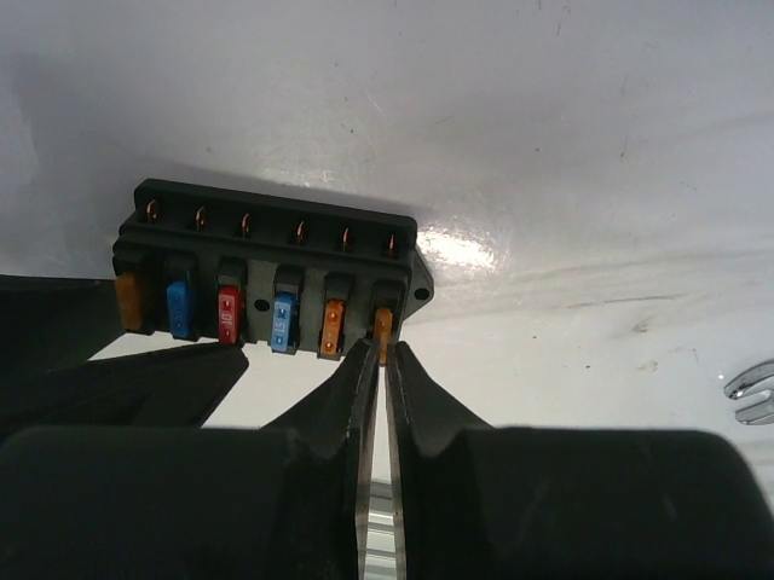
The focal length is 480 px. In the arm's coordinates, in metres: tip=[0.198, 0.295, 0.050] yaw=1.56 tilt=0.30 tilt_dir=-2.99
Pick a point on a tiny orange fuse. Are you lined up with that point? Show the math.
Tiny orange fuse: pixel (334, 308)
Going straight down, the gripper lands at: (373, 345)
Offset right in the image ≈ -0.012 m
Offset up in the image ≈ 0.012 m
Image right, in the arm's axes = (cos(yaw), sin(yaw)) = (cos(1.56), sin(1.56)) = (0.011, 1.000)
Image up, in the arm's axes = (-sin(yaw), cos(yaw)) = (-1.000, 0.011)
Move = offset right * image right + offset up * image up = -0.012 * (0.011, 1.000) + 0.012 * (-1.000, 0.011) = (-0.012, -0.012) m
Target = tip + move = (0.198, 0.295) + (-0.012, -0.012) = (0.186, 0.283) m
Distance to move = sqrt((-0.012)^2 + (-0.012)^2) = 0.017 m
Lined up (within 0.02 m)? 0.017 < 0.02, so yes
